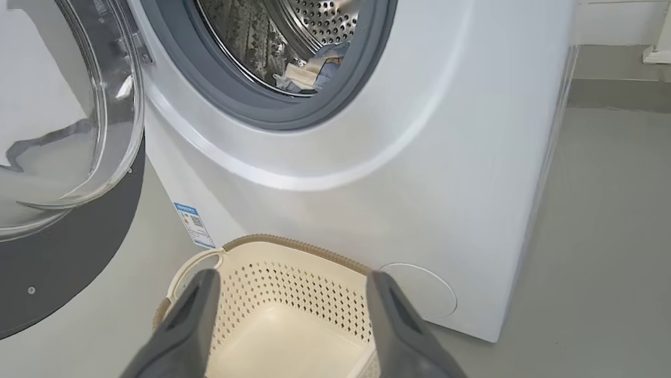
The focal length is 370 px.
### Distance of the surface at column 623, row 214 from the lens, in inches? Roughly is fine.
26

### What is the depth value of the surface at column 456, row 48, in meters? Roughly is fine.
0.31

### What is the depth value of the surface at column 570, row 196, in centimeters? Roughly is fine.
70

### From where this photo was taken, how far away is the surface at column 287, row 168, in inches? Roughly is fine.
19

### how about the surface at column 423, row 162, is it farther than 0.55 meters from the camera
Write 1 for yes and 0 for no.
0

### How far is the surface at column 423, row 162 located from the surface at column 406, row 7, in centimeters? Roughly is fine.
13

